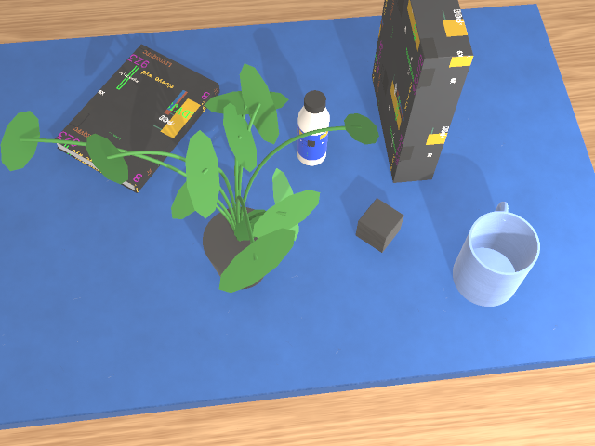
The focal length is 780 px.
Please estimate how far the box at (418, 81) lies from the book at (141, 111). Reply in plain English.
The box at (418, 81) and the book at (141, 111) sit about 45.3 centimeters from each other.
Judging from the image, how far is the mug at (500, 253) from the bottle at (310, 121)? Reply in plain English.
The Euclidean distance from the mug at (500, 253) to the bottle at (310, 121) measures 33.0 centimeters.
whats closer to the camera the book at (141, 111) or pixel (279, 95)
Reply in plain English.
Of pixel (279, 95) and the book at (141, 111), the one nearer the lens is pixel (279, 95).
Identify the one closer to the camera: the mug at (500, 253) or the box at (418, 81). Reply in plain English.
Of the mug at (500, 253) and the box at (418, 81), the lower depth value goes to the box.
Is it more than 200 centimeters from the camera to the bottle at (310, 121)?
no
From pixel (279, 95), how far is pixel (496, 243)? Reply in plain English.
The distance from pixel (279, 95) to pixel (496, 243) is 40.8 centimeters.
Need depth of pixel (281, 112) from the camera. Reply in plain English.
From the lens, pixel (281, 112) is about 122.5 centimeters away.
